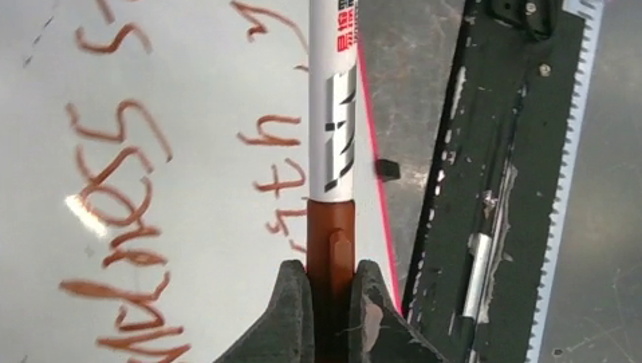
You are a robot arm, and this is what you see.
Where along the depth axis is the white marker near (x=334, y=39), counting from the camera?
Relative to the camera, the white marker near (x=334, y=39) sits at a depth of 11.9 centimeters.

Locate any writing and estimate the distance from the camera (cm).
(x=121, y=186), 24.5 centimeters

